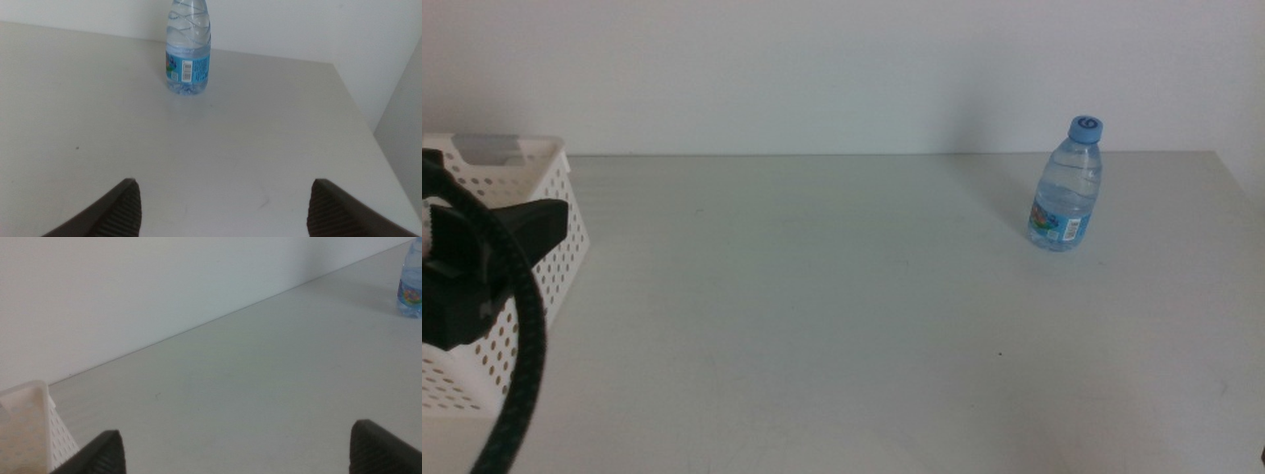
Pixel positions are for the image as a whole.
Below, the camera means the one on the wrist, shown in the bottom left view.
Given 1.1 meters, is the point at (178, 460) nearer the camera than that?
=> yep
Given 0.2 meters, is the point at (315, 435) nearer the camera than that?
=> nope
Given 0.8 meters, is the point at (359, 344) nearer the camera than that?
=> yep
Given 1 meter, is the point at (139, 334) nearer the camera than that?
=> yep
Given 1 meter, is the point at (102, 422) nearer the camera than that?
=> yep
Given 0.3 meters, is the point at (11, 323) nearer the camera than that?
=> nope
